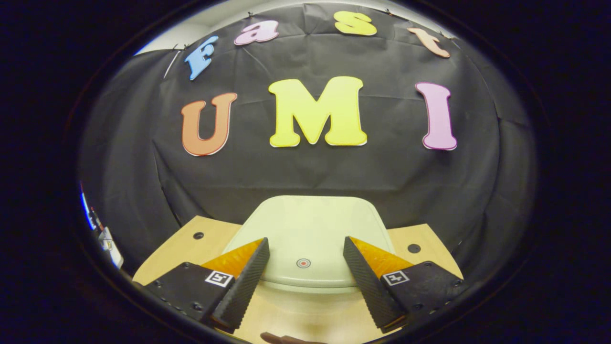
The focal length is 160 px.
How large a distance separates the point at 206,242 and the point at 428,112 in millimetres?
1029

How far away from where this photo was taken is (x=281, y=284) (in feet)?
0.366

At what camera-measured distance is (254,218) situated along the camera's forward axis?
225 mm

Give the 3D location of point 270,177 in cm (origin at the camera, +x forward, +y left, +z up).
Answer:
(57.2, 14.1, -0.3)

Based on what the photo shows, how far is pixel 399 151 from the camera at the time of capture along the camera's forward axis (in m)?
0.460

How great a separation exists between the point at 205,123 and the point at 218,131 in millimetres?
83

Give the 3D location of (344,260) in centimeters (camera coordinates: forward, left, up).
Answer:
(13.6, -3.9, -10.0)

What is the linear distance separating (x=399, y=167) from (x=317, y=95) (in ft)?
1.348

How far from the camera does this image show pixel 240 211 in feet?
2.047

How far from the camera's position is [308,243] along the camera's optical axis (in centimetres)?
16.9

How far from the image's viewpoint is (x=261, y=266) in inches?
4.34

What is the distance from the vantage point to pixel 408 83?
1.175 feet

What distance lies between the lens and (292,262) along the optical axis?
5.40 inches

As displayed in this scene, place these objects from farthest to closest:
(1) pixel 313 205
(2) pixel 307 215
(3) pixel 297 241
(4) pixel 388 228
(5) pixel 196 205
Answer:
1. (5) pixel 196 205
2. (4) pixel 388 228
3. (1) pixel 313 205
4. (2) pixel 307 215
5. (3) pixel 297 241

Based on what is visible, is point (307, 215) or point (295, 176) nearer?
point (307, 215)

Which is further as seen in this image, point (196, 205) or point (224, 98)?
point (196, 205)

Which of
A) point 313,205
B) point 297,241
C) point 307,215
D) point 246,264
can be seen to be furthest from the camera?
point 313,205

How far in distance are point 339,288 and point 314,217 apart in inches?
5.29

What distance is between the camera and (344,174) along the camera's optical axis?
1.758 ft

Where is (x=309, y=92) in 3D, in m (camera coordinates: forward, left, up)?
(0.461, -0.006, 0.336)

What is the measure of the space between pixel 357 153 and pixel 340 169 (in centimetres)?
9.0

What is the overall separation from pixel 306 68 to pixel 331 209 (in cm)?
55.1

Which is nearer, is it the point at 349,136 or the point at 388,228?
the point at 349,136
